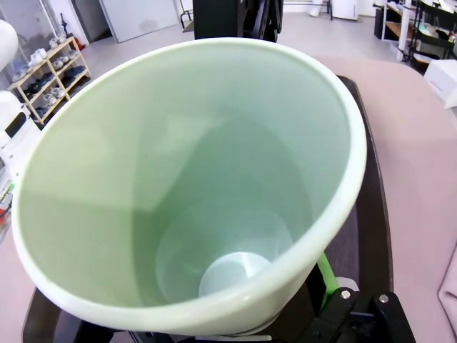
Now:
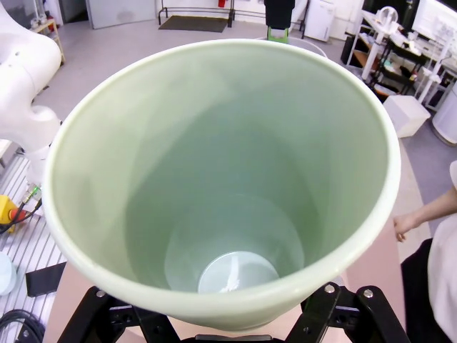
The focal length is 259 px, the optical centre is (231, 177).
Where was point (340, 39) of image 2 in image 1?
[370, 16]
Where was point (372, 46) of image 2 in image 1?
[403, 13]
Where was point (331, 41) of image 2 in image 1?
[362, 19]
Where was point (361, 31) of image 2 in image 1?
[389, 0]
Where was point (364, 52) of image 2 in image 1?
[396, 22]
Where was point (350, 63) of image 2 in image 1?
[385, 37]
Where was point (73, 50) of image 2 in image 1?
[99, 65]
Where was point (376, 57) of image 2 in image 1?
[409, 24]
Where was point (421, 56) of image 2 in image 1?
[454, 13]
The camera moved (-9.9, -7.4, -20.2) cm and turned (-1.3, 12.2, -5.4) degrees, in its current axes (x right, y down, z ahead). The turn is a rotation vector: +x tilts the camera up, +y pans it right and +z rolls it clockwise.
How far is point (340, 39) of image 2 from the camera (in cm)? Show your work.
Same point in image 1: (370, 16)
Lens distortion: too large to triangulate
Estimated depth ≈ 318.5 cm
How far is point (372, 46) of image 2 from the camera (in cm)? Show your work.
Same point in image 1: (403, 13)
Lens distortion: too large to triangulate
Estimated depth ≈ 202.7 cm
